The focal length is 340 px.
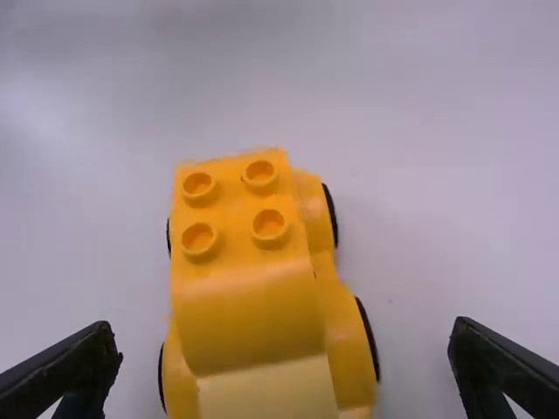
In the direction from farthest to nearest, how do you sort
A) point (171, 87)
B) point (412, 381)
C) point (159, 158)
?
point (171, 87), point (159, 158), point (412, 381)

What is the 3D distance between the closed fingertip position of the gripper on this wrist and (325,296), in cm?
1.7

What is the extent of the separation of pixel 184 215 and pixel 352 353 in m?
0.05

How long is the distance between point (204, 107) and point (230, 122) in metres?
0.03

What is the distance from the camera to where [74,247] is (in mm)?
160

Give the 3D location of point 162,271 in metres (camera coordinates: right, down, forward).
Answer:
(-0.050, 0.025, 0.146)

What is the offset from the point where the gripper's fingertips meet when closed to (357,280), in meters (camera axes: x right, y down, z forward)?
(0.029, -0.009, 0.037)

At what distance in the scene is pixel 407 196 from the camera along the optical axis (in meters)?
0.15

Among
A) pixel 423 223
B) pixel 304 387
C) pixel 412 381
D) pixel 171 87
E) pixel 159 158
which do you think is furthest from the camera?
pixel 171 87

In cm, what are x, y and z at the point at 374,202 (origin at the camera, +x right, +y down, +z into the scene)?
(4.2, -0.5, 15.2)

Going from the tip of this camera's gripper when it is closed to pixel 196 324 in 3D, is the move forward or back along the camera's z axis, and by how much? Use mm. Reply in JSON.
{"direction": "back", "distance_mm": 19}

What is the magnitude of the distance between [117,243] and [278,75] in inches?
5.58

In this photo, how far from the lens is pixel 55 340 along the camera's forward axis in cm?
13.3

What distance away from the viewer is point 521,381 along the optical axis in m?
0.07

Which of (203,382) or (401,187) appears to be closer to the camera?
(203,382)

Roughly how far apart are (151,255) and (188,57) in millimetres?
167

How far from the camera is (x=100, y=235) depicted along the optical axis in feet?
0.53

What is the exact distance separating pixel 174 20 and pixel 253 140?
0.18m

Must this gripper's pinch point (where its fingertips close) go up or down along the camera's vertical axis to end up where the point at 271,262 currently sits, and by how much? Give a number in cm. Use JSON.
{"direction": "up", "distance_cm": 2.4}

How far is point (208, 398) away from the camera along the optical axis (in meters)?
0.08

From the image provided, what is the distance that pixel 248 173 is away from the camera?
91 millimetres

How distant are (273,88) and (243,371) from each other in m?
0.18

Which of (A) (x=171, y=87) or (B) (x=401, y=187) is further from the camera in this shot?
(A) (x=171, y=87)

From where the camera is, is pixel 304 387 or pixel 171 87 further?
pixel 171 87

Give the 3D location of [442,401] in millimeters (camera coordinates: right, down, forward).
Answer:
(50, 58, 105)

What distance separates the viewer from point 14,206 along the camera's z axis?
18.1 centimetres

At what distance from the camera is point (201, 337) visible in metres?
0.08
